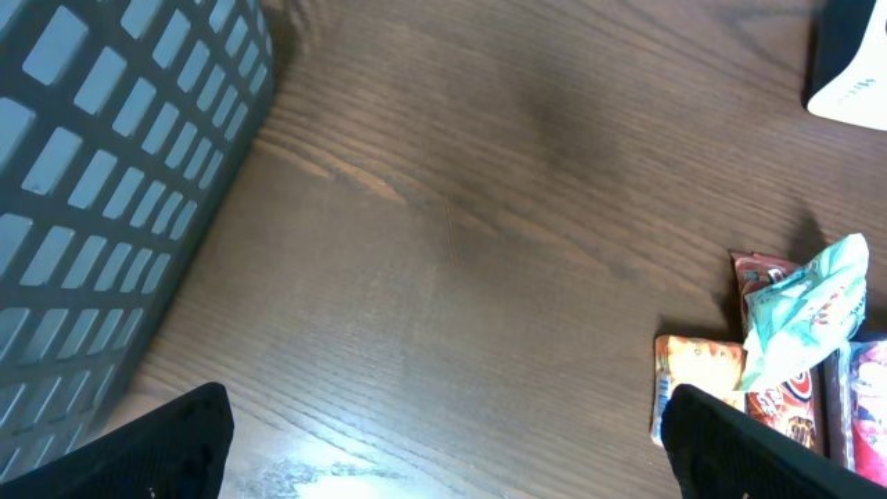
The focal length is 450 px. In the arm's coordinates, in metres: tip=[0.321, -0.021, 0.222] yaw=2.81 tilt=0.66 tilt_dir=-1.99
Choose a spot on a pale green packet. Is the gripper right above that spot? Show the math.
Pale green packet: at (805, 311)
Spot straight below the gripper: (424, 362)
Error right in the image: about 0.246 m
Error up in the image: about 0.035 m
Image right, in the arm's axes = (cos(yaw), sin(yaw)) = (cos(2.81), sin(2.81)) = (-0.946, 0.326)
Image up, in the arm's axes = (-sin(yaw), cos(yaw)) = (-0.326, -0.946)
Move = error right * image right + error up * image up = 0.246 * (-0.946, 0.326) + 0.035 * (-0.326, -0.946) = (-0.244, 0.047) m
New position = tip + move = (0.321, -0.021) + (-0.244, 0.047) = (0.077, 0.026) m
Distance to move = sqrt((-0.244)^2 + 0.047^2) = 0.248 m
Lined up (within 0.02 m)? 0.248 >= 0.02, so no
